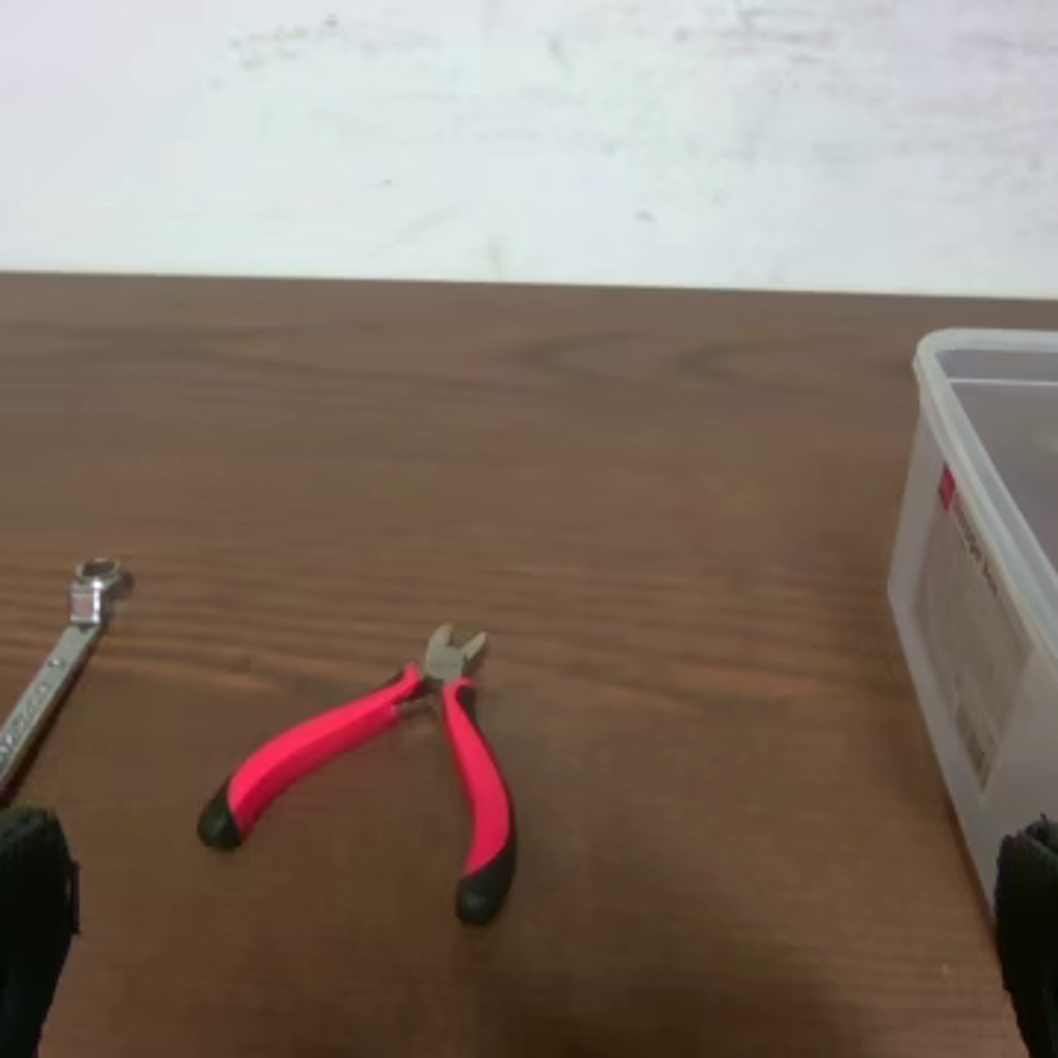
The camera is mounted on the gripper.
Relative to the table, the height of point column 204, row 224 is 3.5 centimetres.
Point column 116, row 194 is 5.1 centimetres above the table.
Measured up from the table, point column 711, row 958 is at 0.0 centimetres.
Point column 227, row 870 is 0.0 centimetres above the table.
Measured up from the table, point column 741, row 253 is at 2.9 centimetres.
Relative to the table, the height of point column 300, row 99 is 10.7 centimetres.
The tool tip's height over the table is 14.6 centimetres.
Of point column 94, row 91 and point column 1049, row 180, point column 94, row 91 is higher.
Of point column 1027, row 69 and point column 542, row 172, point column 1027, row 69 is higher.
